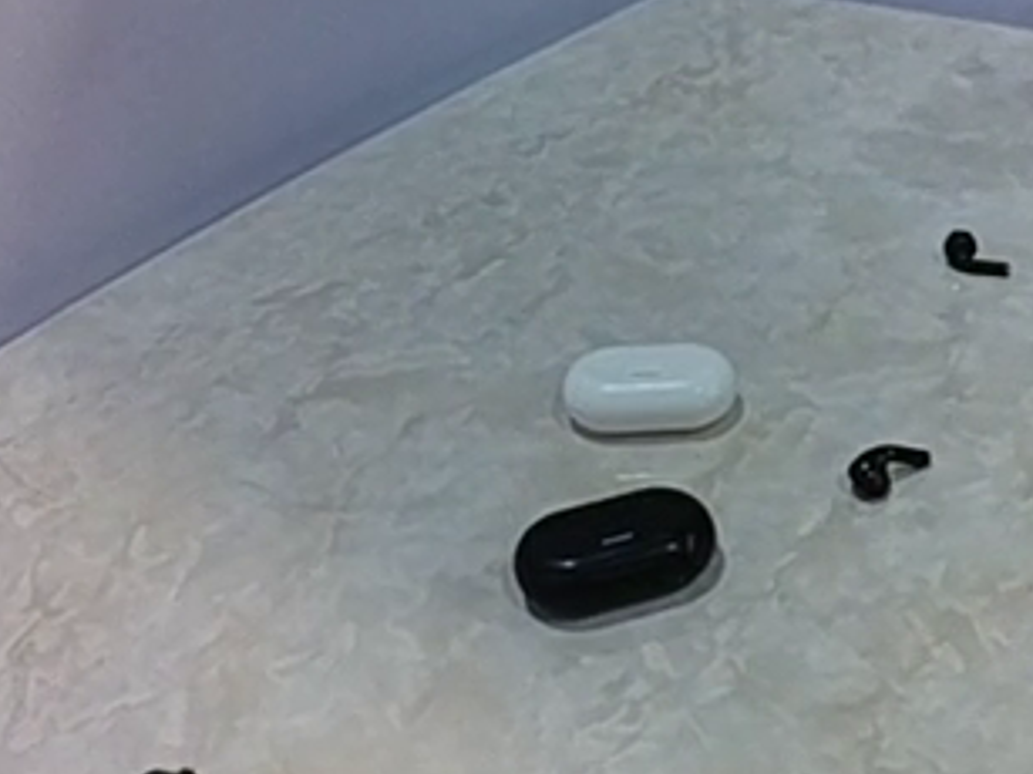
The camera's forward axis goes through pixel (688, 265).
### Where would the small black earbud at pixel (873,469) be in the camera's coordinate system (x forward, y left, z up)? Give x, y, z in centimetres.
40.4, -6.7, -7.3

